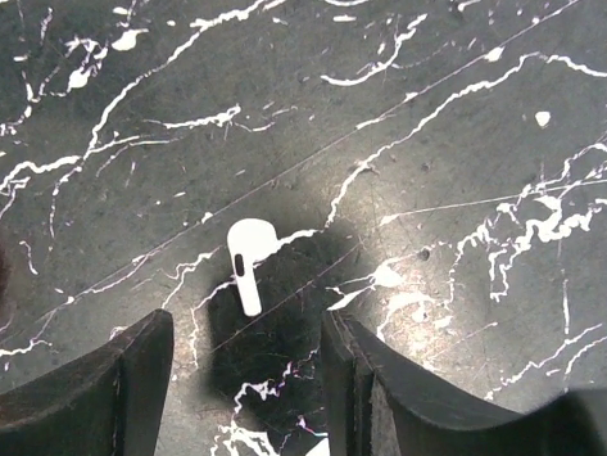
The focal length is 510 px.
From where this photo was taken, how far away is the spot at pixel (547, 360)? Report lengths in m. 0.173 m
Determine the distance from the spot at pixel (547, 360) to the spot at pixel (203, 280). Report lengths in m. 0.121 m
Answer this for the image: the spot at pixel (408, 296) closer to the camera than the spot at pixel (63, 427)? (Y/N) N
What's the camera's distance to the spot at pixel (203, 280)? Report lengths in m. 0.177 m
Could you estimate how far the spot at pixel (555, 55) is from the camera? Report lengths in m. 0.176 m
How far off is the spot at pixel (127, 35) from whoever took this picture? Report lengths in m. 0.181 m
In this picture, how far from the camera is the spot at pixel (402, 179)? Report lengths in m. 0.176 m
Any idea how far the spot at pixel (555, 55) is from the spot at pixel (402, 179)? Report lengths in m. 0.065 m
